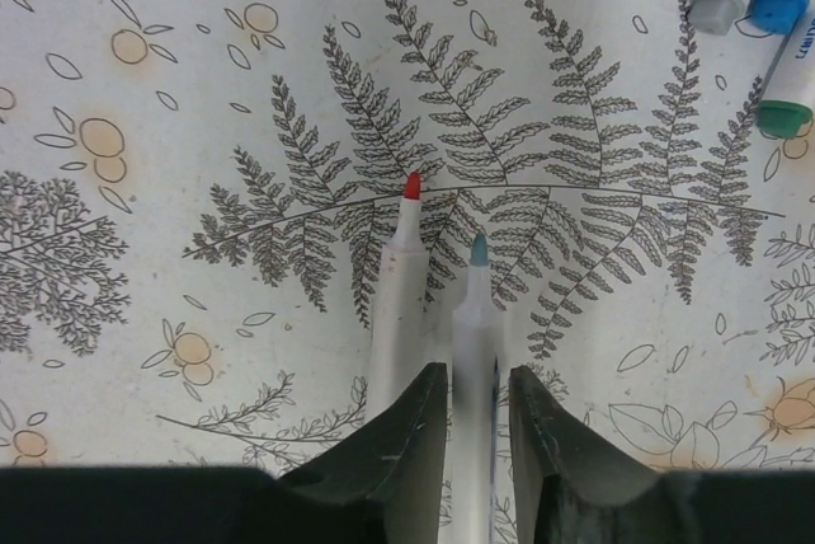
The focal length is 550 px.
Compared with the jaws, is the red-tipped pen at (414, 177) on the left or the right?
Answer: Left.
For alignment with the short green cap at (780, 115), is a left correction of the hand required? (yes/no)
Answer: No.
What's the z-distance of the red-tipped pen at (414, 177) from the camera?
Answer: Roughly 14.1 centimetres.
Distance the end effector must still advance to come level with the short green cap at (780, 115)?
Answer: Roughly 4.4 centimetres.
